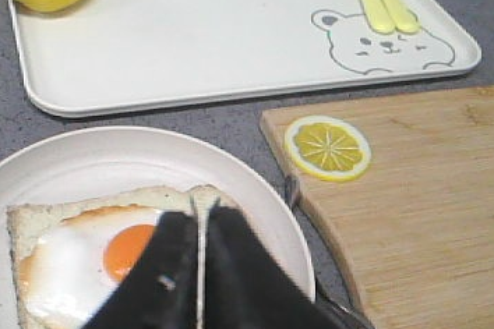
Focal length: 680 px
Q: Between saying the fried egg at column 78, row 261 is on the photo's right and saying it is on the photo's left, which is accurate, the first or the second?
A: the second
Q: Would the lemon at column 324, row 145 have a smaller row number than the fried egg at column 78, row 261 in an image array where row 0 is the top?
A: yes
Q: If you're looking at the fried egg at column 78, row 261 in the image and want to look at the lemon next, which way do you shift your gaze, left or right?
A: right
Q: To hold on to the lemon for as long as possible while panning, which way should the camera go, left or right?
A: right
